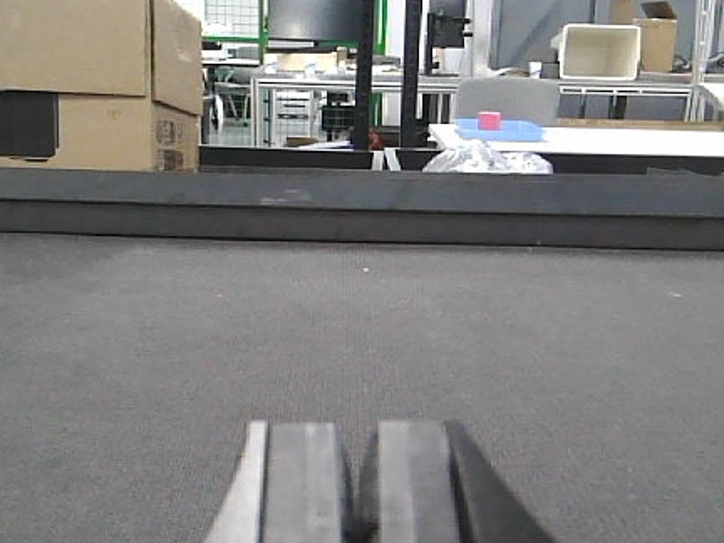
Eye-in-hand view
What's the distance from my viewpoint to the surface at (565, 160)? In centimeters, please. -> Maybe 185.6 centimeters.
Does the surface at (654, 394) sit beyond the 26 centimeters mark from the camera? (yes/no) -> Yes.
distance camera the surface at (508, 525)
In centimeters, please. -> 9.1 centimeters, roughly.
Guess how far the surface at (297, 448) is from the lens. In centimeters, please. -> 10.4 centimeters from the camera.
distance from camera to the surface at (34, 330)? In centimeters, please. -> It's 66.4 centimeters away.
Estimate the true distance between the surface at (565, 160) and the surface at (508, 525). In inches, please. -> I'd say 72.4 inches.
